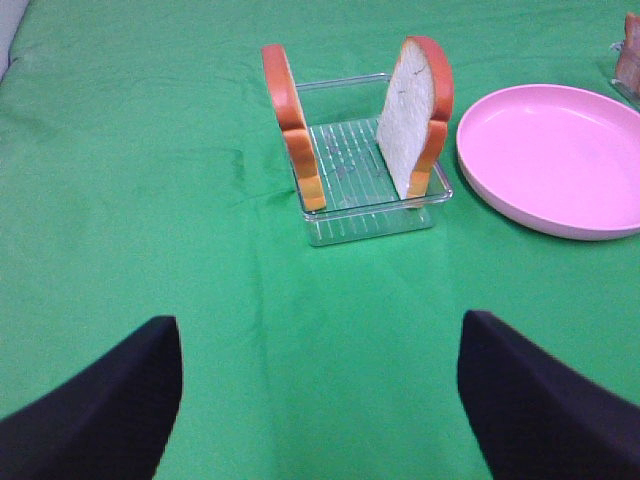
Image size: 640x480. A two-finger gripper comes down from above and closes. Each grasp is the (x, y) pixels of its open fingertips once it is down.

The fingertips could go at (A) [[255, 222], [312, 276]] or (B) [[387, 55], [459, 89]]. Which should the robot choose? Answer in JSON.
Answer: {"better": "B", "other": "misses"}

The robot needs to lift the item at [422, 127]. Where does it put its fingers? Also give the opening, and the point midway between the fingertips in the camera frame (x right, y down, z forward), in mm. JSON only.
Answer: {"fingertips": [[386, 66], [471, 102]], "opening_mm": 84, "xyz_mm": [93, -115, 423]}

